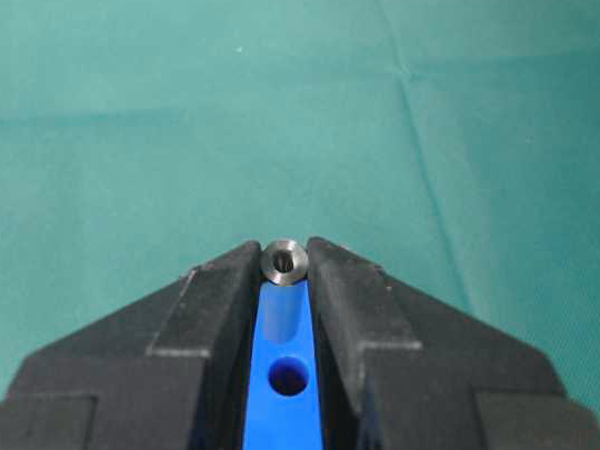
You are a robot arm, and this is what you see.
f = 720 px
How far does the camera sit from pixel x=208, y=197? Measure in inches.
Looks like 12.2in.

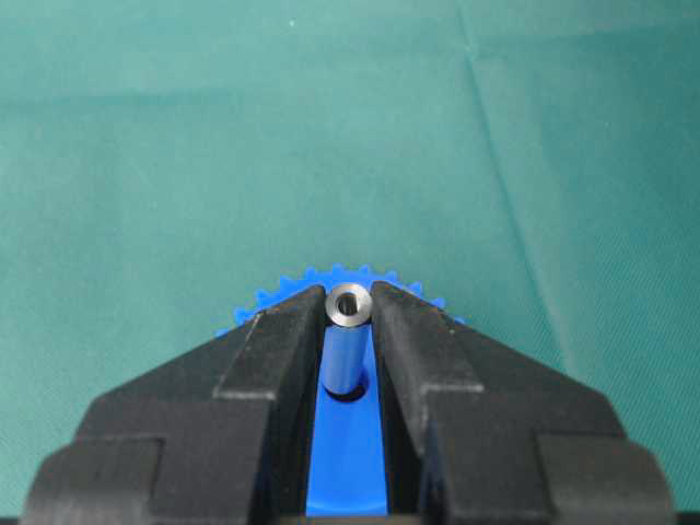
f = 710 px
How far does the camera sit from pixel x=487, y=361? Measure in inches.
Looks like 3.8in.

